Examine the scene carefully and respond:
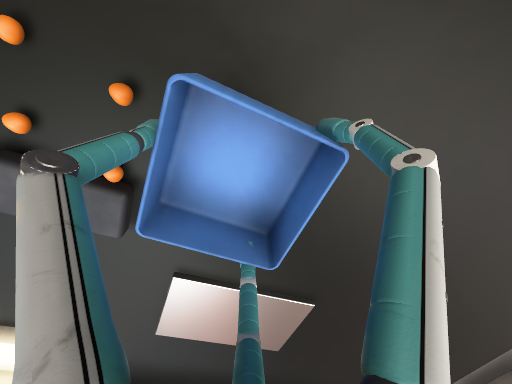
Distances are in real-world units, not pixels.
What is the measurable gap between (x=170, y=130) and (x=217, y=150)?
0.04 metres

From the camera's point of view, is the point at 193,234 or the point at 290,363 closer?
the point at 193,234

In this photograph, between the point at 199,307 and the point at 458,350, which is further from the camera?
the point at 458,350

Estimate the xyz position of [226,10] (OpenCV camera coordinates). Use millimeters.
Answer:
(-29, -177, 213)

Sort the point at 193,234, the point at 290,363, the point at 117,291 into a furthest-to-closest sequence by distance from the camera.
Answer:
the point at 290,363 → the point at 117,291 → the point at 193,234

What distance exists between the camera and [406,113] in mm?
274

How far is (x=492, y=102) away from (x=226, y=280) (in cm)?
46.3

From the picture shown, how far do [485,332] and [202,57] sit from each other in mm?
879

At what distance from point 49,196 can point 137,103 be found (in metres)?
0.23

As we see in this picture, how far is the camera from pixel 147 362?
1.713 feet

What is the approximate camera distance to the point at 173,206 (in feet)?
0.68

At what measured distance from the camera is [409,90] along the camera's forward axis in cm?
26.1

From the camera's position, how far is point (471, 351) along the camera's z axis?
1.991 feet

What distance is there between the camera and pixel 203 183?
20.0cm

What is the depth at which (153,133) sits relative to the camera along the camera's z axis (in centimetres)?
13.4

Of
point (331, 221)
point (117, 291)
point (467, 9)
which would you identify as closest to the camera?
point (467, 9)

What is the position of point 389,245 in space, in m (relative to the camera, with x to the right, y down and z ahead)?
(0.037, 0.015, 0.060)

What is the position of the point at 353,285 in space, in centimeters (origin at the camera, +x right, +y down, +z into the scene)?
(19.3, 18.5, 43.2)

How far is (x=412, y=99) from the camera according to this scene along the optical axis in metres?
0.27

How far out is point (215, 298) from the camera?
1.319 ft

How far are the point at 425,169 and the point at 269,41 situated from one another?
0.22 metres

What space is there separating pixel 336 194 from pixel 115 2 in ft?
1.09

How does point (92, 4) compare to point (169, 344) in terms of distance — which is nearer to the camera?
point (92, 4)
